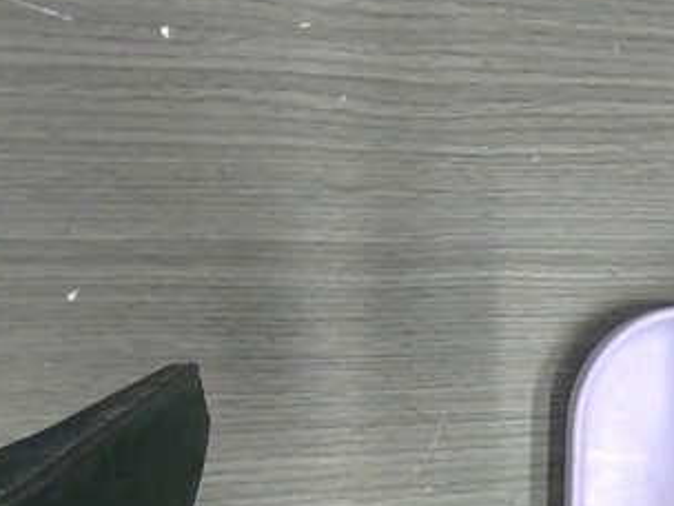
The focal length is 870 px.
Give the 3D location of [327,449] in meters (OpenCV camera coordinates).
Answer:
(-0.002, 0.055, 0.244)

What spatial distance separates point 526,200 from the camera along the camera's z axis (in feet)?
0.823

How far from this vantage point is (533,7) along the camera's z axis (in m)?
0.251

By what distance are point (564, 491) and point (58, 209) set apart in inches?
6.36

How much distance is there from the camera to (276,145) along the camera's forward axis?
0.795 ft

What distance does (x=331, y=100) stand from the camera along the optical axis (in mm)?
244

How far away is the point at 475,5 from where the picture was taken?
24.9cm

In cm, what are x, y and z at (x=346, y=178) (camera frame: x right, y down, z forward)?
(0.3, -2.0, 24.5)

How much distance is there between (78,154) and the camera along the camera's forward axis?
0.236 m

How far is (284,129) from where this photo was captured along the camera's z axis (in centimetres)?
24.3

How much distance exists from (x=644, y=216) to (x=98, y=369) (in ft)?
0.529

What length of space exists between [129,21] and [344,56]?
56mm

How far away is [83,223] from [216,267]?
0.035 meters

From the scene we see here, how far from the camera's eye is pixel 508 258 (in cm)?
25.0

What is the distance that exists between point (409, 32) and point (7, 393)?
5.64 inches

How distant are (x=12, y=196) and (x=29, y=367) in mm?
44

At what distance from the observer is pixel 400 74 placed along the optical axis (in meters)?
0.246

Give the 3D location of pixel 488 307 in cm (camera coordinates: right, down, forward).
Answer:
(4.4, 1.6, 25.0)

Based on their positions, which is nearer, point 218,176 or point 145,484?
point 145,484

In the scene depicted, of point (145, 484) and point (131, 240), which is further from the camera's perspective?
point (131, 240)
